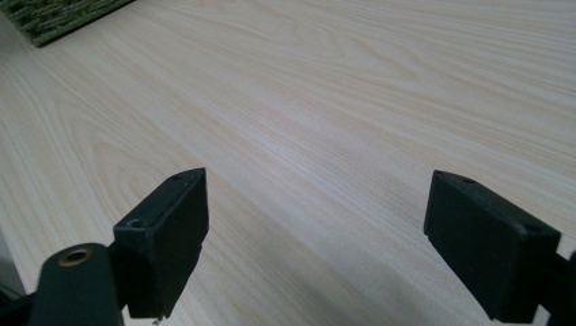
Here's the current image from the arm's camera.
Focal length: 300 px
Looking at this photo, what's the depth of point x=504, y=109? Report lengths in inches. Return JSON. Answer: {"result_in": 6.5}
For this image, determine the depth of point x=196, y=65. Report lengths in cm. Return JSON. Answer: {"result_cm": 24.4}
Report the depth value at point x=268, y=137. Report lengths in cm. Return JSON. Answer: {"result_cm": 18.2}
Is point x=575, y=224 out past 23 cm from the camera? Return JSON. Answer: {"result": false}
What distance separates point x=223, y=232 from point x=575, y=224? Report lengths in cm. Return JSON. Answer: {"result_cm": 15.6}
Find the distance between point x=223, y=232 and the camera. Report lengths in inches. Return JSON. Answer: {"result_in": 5.8}
